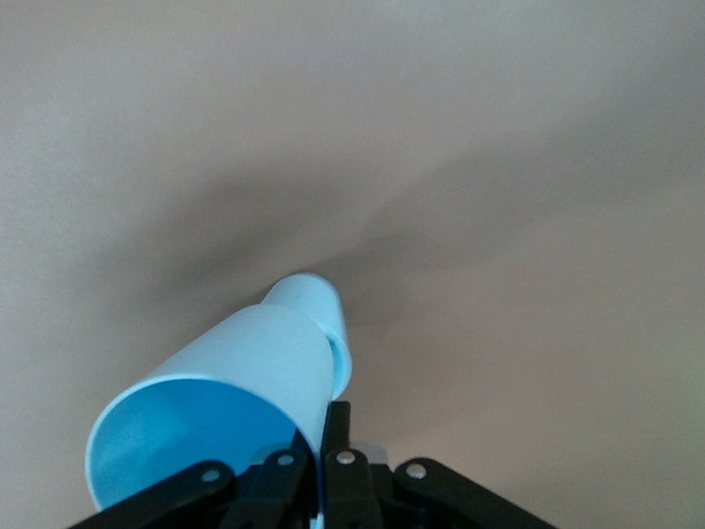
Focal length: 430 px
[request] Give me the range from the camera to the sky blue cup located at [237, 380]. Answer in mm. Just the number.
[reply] 122
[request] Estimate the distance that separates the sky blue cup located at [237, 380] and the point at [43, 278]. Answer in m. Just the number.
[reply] 0.297
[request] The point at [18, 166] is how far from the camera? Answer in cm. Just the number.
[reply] 30.1
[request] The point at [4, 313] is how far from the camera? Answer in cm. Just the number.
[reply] 34.1
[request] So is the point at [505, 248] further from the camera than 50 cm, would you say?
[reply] No.
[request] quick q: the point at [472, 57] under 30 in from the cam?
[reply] Yes.
